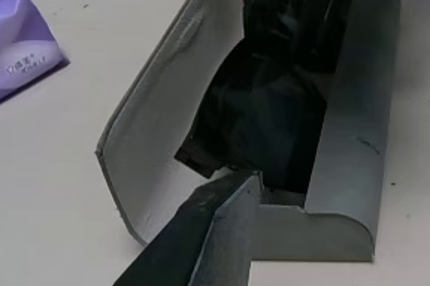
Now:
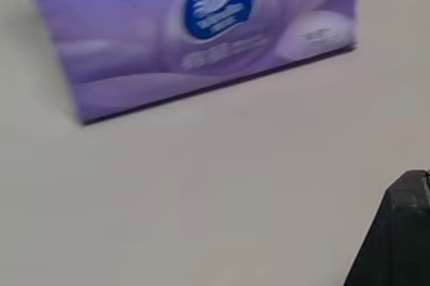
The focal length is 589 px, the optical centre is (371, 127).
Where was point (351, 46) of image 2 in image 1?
[65, 62]
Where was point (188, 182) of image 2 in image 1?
out of view
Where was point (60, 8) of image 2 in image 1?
out of view
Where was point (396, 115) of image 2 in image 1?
[102, 103]
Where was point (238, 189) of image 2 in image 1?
out of view
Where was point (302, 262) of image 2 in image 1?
[27, 228]
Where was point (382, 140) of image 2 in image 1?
[90, 124]
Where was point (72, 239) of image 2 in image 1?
out of view
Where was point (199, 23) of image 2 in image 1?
out of view
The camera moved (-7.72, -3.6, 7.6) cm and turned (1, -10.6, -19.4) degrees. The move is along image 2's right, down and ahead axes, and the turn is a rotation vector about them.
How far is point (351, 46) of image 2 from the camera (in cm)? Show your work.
Match in image 1: (65, 62)
Lens distortion: small
Corrected for the turn = (65, 62) rotated by (-1, 10.6, 19.4) degrees = (225, 3)
Shift in x = 225 - 351 = -126 px
Pixels from centre = 225 - 371 = -146 px
Depth = (focal length * move right - pixels from centre * move ahead) / shift = (589 * (-7.72) - (-146) * 7.6) / (-126) = (-4547.08 - (-1109.6)) / (-126) = -3437.48 / (-126) = 27.3 cm
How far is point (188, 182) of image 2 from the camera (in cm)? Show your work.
Match in image 1: out of view, so can't triangulate
Depth by eye ≈ 19.9 cm
